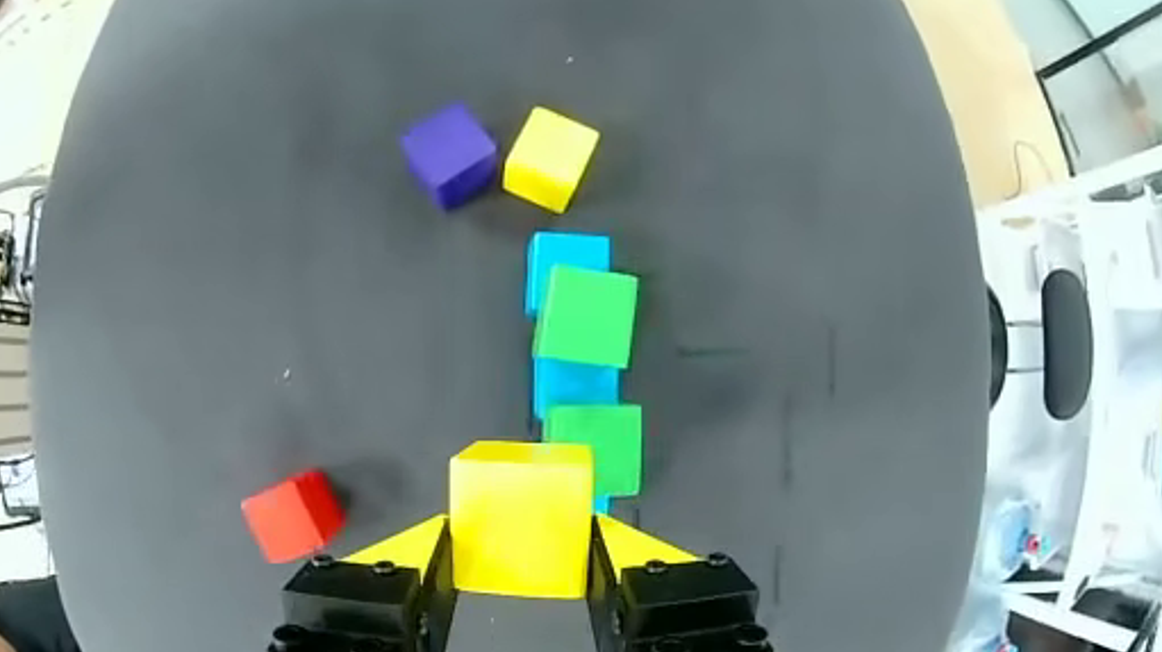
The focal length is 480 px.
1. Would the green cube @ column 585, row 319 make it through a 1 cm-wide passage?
no
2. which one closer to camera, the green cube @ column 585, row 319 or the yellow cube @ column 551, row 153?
The green cube, by the look of it.
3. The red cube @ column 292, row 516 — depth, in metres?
The camera is 0.167 m from the red cube @ column 292, row 516.
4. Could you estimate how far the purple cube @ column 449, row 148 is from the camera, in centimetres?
Roughly 18.1 cm.
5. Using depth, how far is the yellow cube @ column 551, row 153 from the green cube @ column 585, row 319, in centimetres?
7.7 cm or so.
